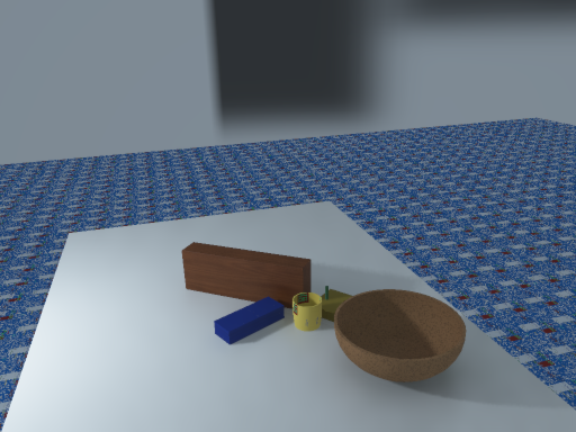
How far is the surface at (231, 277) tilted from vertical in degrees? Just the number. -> 0
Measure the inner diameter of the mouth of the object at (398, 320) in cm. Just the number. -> 16
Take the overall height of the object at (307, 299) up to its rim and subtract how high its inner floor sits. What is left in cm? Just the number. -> 4
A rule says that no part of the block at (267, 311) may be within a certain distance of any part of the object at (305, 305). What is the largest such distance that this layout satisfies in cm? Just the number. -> 2
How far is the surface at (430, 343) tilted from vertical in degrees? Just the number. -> 52
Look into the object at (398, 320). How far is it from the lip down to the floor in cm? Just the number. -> 6
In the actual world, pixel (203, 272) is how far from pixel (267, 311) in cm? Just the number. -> 15
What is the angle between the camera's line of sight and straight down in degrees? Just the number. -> 69
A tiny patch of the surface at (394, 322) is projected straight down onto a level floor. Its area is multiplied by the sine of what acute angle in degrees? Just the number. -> 44
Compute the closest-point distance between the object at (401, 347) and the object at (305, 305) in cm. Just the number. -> 4
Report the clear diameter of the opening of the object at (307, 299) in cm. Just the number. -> 4
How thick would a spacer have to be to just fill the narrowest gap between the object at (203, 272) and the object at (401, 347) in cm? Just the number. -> 9
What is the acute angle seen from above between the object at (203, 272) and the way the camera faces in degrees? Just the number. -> 68
